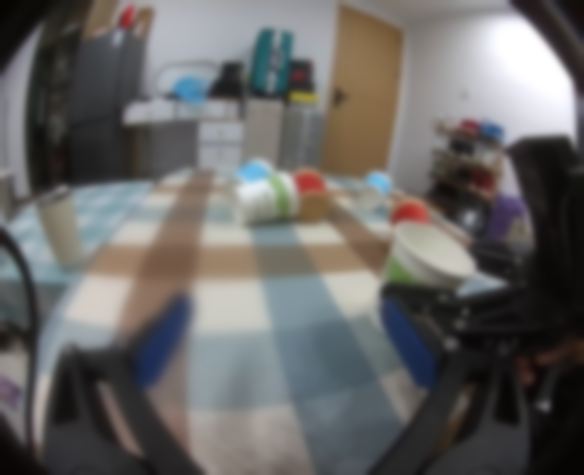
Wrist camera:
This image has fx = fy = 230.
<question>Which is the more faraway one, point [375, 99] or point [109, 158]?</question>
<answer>Point [375, 99].</answer>
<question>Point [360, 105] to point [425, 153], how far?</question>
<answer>0.90 meters.</answer>
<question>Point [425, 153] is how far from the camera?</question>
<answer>1.96 meters.</answer>
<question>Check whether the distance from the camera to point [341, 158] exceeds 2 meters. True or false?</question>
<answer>True.</answer>
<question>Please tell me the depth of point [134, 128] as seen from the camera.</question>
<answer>1.51 meters.</answer>
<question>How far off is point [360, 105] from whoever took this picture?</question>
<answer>2.15 meters.</answer>
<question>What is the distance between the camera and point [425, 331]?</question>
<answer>0.07 meters.</answer>
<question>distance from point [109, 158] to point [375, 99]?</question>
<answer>2.75 meters.</answer>
